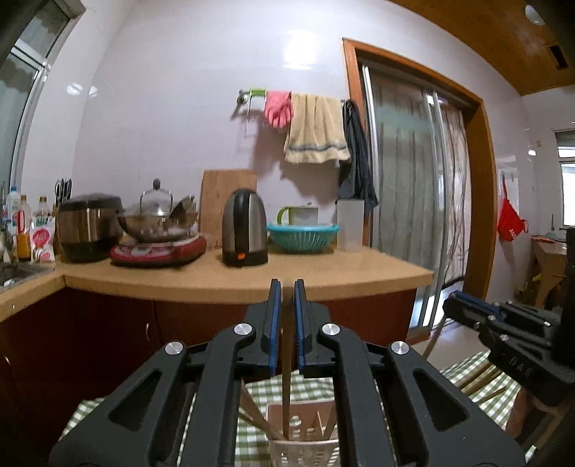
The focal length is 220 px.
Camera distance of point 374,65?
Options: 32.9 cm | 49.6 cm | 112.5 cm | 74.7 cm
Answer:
112.5 cm
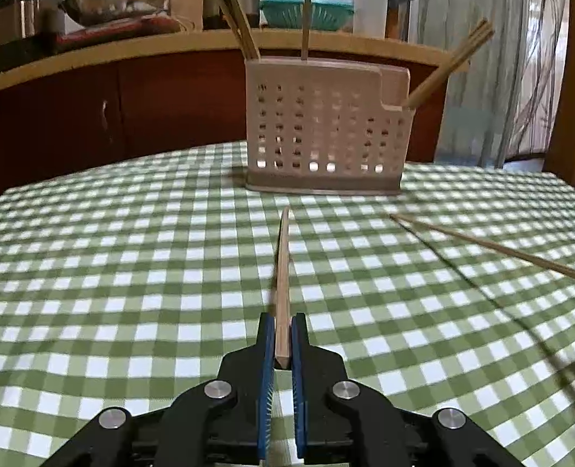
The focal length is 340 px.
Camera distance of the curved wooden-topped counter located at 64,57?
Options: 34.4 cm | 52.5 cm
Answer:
52.5 cm
